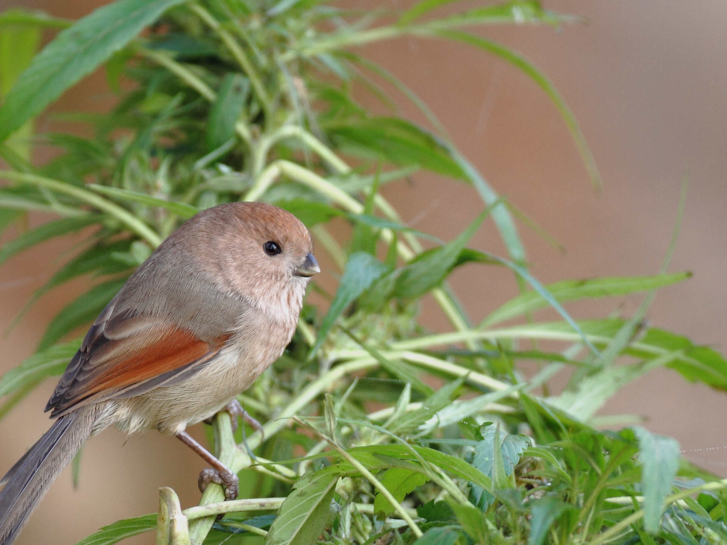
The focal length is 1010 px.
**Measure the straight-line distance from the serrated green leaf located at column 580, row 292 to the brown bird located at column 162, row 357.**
95 mm

